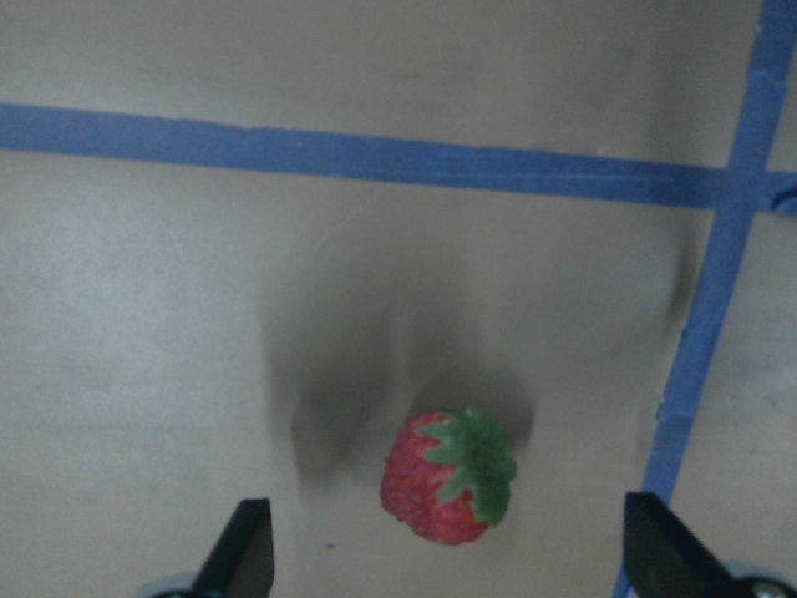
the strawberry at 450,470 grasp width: 0.029 meters
